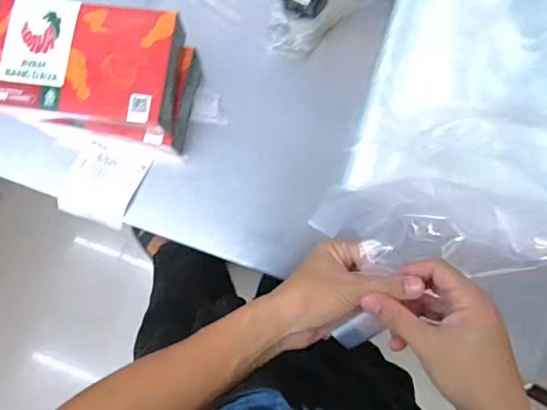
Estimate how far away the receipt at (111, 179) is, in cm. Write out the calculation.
Edge pixels: (120, 146), (88, 220)
Real size ≈ 9.3 cm
Size in pixels = sqrt((120 - 88)^2 + (220 - 146)^2) = 81 px
Focal length ≈ 450 px
Distance from the camera = focal length * real size / size in pixels = 450 * 9.3 / 81 = 51.7 cm
